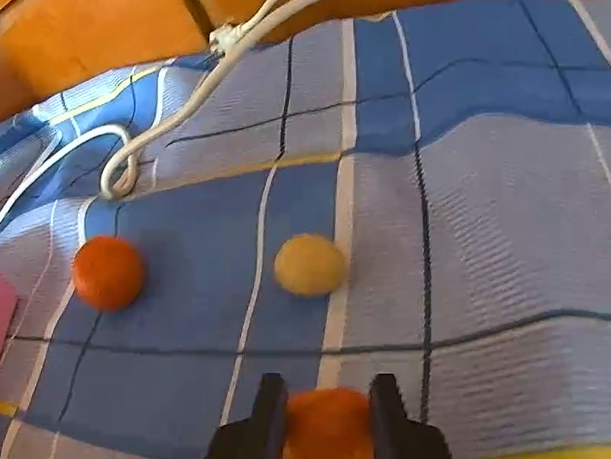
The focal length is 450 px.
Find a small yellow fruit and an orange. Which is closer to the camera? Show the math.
Small yellow fruit: pixel (310, 265), depth ≈ 18.1 cm
Orange: pixel (106, 268), depth ≈ 20.7 cm
Compare the depths: 18.1 < 20.7
Closer to the camera: small yellow fruit
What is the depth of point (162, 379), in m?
0.189
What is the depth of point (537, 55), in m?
0.229
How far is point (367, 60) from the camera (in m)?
0.279
